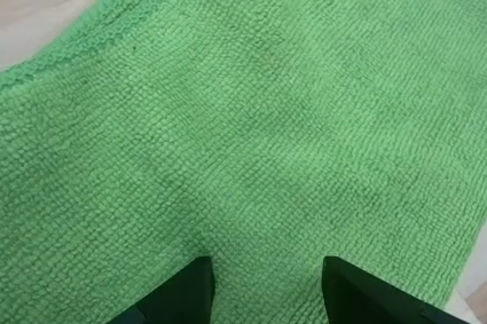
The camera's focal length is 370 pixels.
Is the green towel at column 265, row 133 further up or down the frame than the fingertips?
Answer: up
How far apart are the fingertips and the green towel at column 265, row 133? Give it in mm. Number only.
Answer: 42
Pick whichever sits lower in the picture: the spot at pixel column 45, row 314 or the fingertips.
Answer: the spot at pixel column 45, row 314
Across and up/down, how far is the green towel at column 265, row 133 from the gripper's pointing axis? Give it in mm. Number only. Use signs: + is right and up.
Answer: [1, 39]
